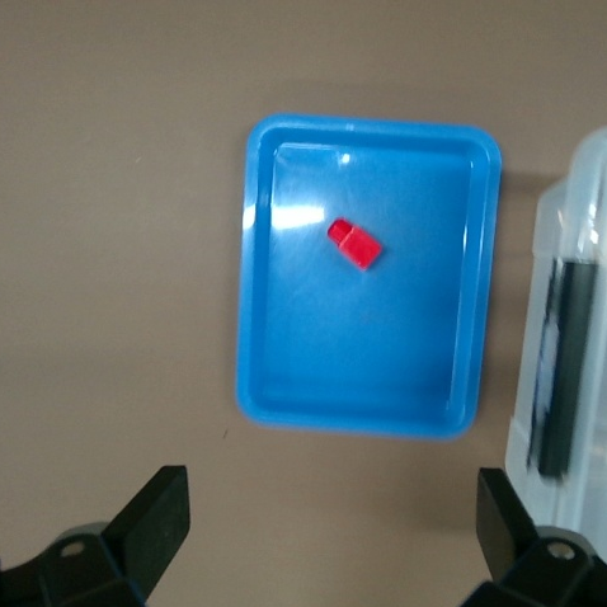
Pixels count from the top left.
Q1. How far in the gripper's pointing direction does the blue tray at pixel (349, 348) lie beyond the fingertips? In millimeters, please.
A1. 397 millimetres

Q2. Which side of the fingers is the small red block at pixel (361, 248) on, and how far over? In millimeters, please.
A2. 7 millimetres right

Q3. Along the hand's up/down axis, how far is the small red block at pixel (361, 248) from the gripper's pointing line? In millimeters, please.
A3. 96 millimetres up

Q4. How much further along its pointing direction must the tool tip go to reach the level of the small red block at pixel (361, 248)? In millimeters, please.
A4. 368 millimetres

